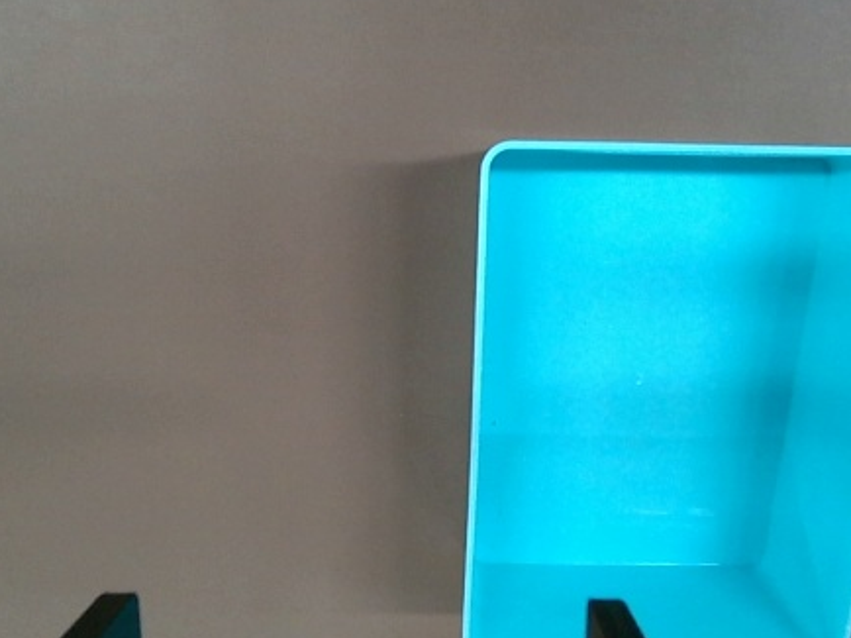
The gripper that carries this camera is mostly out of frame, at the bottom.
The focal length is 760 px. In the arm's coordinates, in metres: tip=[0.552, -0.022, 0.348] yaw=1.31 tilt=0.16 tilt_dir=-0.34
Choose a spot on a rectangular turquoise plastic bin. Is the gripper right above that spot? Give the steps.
Rectangular turquoise plastic bin: at (700, 311)
Where the gripper would land: (404, 285)
Error right in the image ~ 0.196 m
Error up in the image ~ -0.019 m
Image right, in the arm's axes = (cos(yaw), sin(yaw)) = (cos(1.31), sin(1.31)) = (0.258, 0.966)
Image up, in the arm's axes = (-sin(yaw), cos(yaw)) = (-0.966, 0.258)
Move = error right * image right + error up * image up = 0.196 * (0.258, 0.966) + (-0.019) * (-0.966, 0.258) = (0.069, 0.184) m
New position = tip + move = (0.552, -0.022) + (0.069, 0.184) = (0.621, 0.162) m
Distance to move = sqrt(0.069**2 + 0.184**2) = 0.197 m
Lined up (within 0.02 m)? 0.197 >= 0.02, so no
